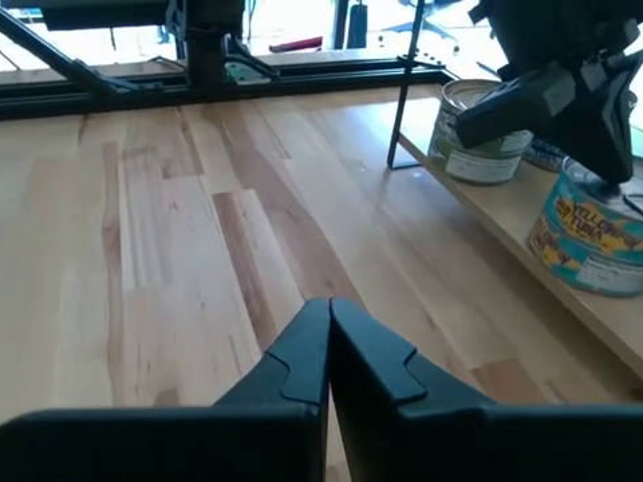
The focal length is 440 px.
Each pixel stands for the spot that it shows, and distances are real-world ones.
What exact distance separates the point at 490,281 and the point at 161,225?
0.949 ft

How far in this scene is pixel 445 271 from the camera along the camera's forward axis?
0.377 metres

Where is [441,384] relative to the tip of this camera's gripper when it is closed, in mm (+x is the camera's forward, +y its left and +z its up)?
(-45, -14, -2)

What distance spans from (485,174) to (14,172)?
46.1cm

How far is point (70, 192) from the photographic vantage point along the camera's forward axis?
1.345 ft

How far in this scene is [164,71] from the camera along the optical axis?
612 mm

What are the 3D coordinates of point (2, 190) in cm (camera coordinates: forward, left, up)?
(40.1, 31.1, 4.9)

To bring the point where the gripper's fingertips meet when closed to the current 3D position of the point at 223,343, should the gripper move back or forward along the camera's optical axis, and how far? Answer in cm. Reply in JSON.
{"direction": "forward", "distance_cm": 18.7}

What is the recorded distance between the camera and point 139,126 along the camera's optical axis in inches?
20.72

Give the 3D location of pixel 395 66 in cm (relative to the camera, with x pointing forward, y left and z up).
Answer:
(73.3, -12.2, 29.0)

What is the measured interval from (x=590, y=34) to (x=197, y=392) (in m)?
0.314

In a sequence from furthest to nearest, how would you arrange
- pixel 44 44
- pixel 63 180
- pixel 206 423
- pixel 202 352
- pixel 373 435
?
pixel 44 44, pixel 63 180, pixel 202 352, pixel 373 435, pixel 206 423

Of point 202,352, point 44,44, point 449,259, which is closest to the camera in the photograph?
point 202,352

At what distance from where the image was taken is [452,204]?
0.456m

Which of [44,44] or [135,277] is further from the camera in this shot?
[44,44]

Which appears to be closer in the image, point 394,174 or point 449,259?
point 449,259

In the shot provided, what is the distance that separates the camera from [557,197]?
31.2 cm

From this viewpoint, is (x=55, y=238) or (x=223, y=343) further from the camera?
(x=55, y=238)

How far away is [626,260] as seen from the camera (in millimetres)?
292

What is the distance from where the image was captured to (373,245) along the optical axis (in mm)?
393

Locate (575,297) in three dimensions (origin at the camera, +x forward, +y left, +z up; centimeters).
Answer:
(30.7, -17.2, -3.9)

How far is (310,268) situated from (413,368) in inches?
11.59

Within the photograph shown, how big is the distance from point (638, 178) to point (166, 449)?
0.358 metres

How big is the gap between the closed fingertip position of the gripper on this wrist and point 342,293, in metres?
0.236

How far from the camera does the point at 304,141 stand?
20.96 inches

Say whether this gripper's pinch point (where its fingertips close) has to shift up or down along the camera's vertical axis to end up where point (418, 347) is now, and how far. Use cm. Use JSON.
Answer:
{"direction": "down", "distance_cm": 5.6}
